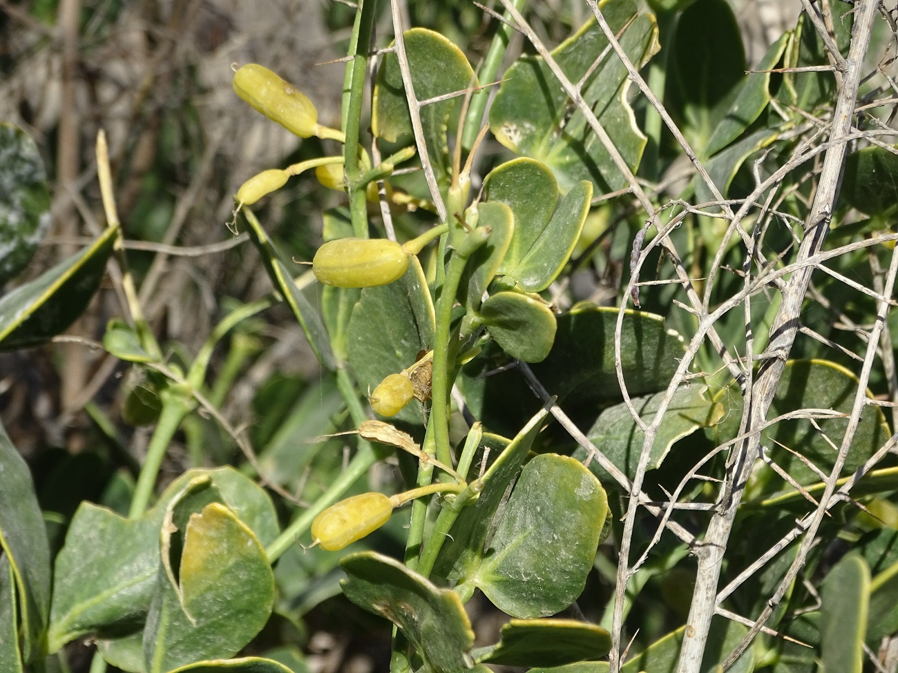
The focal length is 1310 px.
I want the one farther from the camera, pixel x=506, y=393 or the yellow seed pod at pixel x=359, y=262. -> Pixel x=506, y=393.
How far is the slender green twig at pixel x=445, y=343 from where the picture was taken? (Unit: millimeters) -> 252 millimeters.
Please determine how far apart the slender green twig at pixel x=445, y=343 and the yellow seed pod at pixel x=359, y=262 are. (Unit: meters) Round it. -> 0.02 meters.
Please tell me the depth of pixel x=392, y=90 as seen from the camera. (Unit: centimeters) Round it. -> 31 centimeters.
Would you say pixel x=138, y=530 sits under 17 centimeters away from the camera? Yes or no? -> No.
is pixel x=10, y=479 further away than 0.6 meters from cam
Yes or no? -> No.
